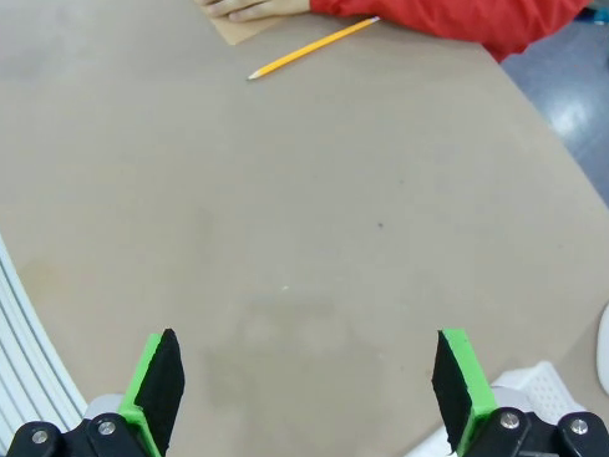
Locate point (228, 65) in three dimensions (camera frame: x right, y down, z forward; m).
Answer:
(-0.085, -0.180, 0.474)

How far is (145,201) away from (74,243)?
0.09 meters

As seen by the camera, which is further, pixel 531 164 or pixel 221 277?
pixel 531 164

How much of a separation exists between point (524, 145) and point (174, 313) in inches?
16.66

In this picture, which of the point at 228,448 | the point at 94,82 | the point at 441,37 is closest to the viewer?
the point at 228,448

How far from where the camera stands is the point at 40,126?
44.6 centimetres

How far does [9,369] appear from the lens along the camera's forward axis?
0.52m

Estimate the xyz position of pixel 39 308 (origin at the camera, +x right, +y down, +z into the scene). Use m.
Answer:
(-0.272, 0.083, 0.404)

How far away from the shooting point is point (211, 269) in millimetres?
424

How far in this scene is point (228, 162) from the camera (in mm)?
449

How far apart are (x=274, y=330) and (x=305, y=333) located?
0.096 feet

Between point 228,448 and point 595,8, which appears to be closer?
point 228,448

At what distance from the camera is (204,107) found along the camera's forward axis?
1.511 feet

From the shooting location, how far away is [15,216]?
422 millimetres

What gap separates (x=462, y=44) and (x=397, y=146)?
174 millimetres

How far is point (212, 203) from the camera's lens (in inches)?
17.26

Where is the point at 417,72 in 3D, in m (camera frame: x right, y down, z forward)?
(0.130, -0.179, 0.486)

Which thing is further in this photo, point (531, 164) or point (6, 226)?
point (531, 164)

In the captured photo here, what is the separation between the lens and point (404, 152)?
1.517 feet

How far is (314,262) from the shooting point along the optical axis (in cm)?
43.2

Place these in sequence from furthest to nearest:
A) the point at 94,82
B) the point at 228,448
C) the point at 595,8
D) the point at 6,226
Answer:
the point at 595,8
the point at 94,82
the point at 6,226
the point at 228,448

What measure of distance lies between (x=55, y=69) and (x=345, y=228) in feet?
1.28

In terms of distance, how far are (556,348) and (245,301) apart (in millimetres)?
332
